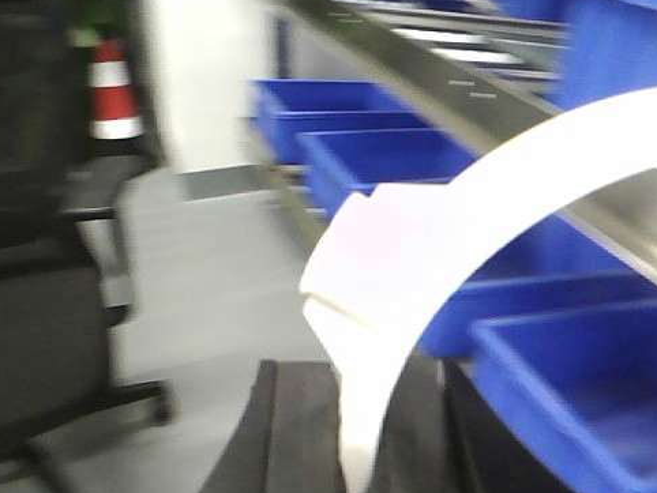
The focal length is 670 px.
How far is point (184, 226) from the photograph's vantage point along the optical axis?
8.095 feet

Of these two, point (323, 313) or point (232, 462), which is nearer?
point (232, 462)

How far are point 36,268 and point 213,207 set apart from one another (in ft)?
4.406

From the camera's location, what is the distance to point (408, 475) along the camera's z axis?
0.087 m

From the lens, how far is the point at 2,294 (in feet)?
3.905

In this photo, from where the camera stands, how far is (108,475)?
1.540m

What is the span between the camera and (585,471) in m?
0.865

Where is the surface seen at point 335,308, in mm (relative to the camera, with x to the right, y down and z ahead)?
(1, 10, 106)

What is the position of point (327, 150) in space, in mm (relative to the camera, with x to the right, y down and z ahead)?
(-4, -237, 1672)

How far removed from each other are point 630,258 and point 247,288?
157.3 cm

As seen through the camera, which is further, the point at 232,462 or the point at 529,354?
the point at 529,354

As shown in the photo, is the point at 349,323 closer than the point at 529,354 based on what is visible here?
Yes

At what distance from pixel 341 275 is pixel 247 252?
7.256 ft

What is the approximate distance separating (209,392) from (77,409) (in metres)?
0.650

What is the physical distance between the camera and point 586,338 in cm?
103.4

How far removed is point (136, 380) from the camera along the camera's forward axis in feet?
5.876

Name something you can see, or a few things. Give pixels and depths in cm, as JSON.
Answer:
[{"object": "blue bin", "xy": [603, 398], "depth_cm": 104.9}]

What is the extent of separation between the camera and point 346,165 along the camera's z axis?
1.709 metres
